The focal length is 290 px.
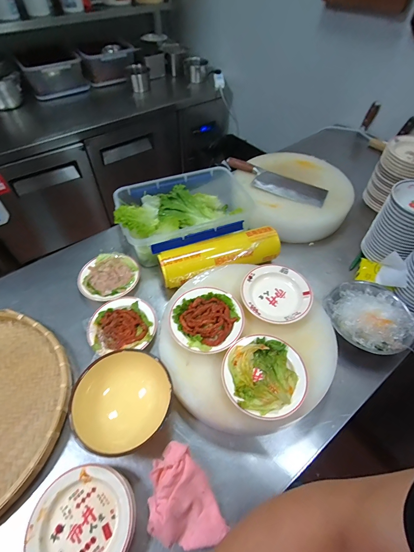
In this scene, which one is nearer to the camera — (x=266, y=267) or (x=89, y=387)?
(x=89, y=387)

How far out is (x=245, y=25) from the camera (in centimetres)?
144.0

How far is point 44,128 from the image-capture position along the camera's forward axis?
4.694 feet

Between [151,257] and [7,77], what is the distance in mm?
1173

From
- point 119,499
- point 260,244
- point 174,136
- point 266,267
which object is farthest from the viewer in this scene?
point 174,136

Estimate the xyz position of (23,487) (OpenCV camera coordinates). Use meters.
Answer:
(-0.304, 0.352, 0.473)

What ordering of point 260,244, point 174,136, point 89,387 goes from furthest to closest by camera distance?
point 174,136
point 260,244
point 89,387

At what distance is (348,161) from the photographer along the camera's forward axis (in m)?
1.50

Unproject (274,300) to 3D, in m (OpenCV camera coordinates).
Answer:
(0.156, 0.056, 0.660)

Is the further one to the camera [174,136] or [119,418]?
[174,136]

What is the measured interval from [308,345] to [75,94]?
1587 mm

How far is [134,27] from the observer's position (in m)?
1.51

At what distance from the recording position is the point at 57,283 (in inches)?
31.24

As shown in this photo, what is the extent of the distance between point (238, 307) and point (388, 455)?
1057 millimetres

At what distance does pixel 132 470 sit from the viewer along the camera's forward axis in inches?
20.18

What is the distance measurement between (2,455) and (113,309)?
1.105ft

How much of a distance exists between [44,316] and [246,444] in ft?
1.84

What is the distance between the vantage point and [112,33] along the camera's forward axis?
145.1 centimetres

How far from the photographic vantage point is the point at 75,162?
1.36 meters

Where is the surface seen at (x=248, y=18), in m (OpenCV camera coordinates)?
(0.200, -1.247, 1.383)

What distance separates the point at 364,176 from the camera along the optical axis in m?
1.51

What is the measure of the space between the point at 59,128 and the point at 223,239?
1.26 m

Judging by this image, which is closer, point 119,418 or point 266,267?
point 119,418
